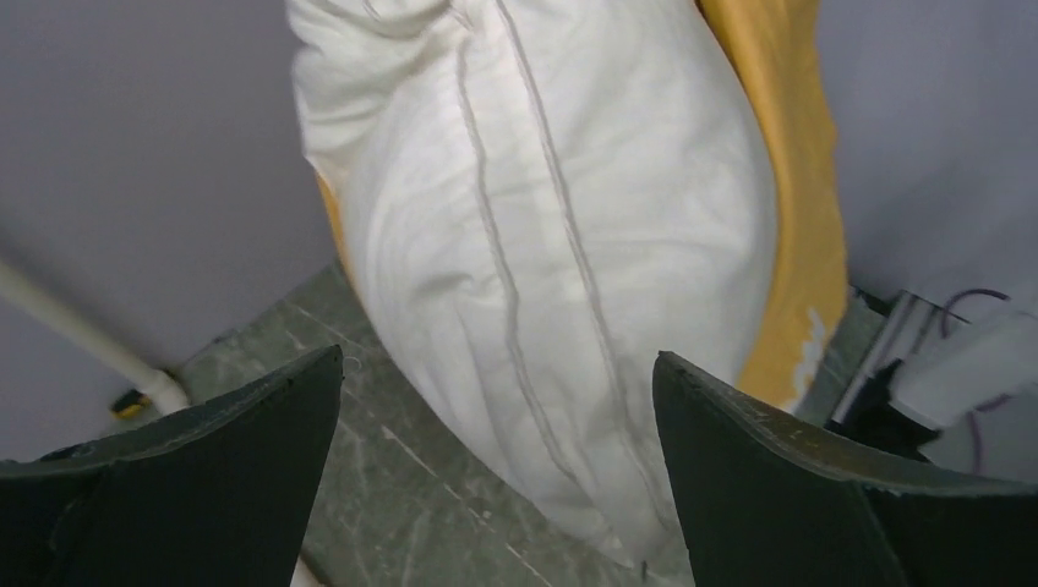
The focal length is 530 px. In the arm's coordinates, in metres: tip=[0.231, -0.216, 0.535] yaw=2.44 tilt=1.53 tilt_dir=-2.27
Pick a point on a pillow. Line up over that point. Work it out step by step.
Pillow: at (535, 147)
Spot straight below the gripper: (502, 442)
Error right in the image ≈ 0.013 m
Error up in the image ≈ 0.090 m
Image right, in the arm's axes = (cos(yaw), sin(yaw)) = (cos(2.44), sin(2.44)) = (-0.764, 0.645)
Image up, in the arm's axes = (-sin(yaw), cos(yaw)) = (-0.645, -0.764)
Move = error right * image right + error up * image up = 0.013 * (-0.764, 0.645) + 0.090 * (-0.645, -0.764) = (-0.068, -0.060) m
New position = tip + move = (0.231, -0.216) + (-0.068, -0.060) = (0.163, -0.276) m
Distance to move = sqrt((-0.068)^2 + (-0.060)^2) = 0.091 m
Lined up before the move (within 0.02 m)? 0.091 >= 0.02, so no
